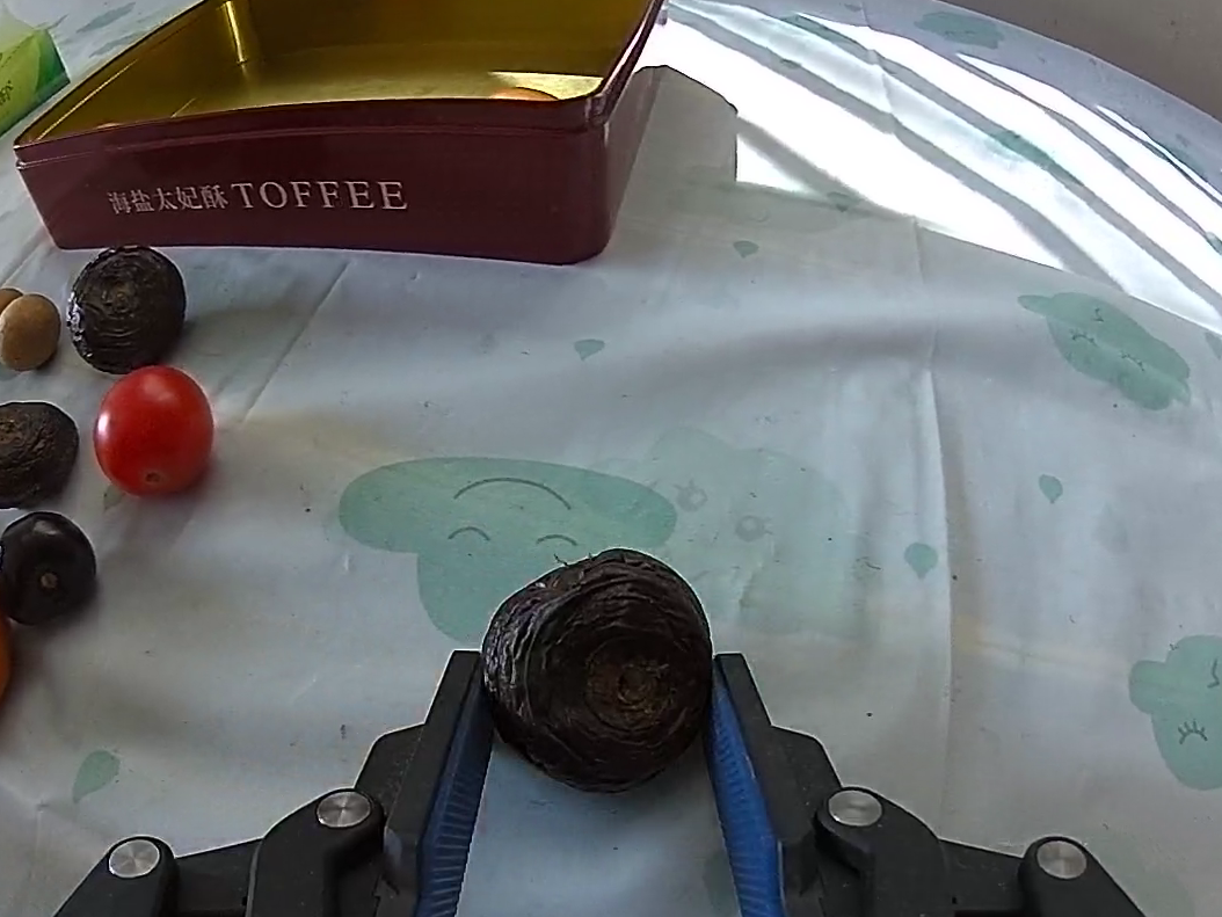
Q1. Packing a shelf left to right in the order shown in the photo, does the dark wrinkled fruit near 596,659 go in before or after the red tomato near 151,434?
A1. After.

Q2. If the dark wrinkled fruit near 596,659 tows the red tomato near 151,434 behind it, which way is the pair heading in the image, left or right?
A2. Right.

